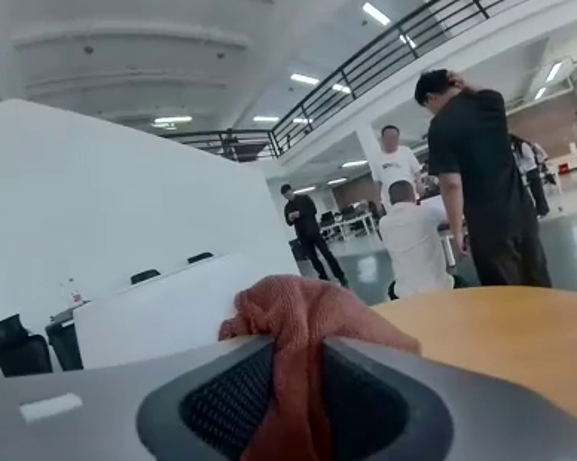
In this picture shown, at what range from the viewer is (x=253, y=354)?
8.9 centimetres

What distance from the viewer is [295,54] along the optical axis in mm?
3827

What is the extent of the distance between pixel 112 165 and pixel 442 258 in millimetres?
3072

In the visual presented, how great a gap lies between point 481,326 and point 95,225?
2696 millimetres

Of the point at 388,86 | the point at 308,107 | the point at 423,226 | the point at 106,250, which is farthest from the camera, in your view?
the point at 308,107

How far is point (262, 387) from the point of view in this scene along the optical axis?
94 millimetres

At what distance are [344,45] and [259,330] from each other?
5.155 meters

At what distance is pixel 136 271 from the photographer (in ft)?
6.533

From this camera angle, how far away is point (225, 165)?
297.0cm

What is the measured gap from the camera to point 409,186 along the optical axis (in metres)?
1.407

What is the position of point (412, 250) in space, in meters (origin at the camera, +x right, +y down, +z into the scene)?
(0.785, 0.129, 1.293)

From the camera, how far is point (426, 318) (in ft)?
1.714

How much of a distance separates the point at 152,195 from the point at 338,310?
2.663m

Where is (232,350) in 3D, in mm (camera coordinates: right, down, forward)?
(-24, 50, 87)

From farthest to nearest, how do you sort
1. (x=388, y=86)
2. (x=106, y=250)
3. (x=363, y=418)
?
(x=388, y=86), (x=106, y=250), (x=363, y=418)

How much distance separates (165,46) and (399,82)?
171.96 inches

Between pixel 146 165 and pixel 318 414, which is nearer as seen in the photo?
pixel 318 414

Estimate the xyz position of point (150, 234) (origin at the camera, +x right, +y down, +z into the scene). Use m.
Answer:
(-1.450, 0.041, 2.173)

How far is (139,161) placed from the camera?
2208 mm

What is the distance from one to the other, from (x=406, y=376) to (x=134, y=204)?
2.650m

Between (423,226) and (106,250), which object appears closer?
(423,226)

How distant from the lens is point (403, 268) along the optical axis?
4.476ft

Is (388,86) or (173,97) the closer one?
(388,86)
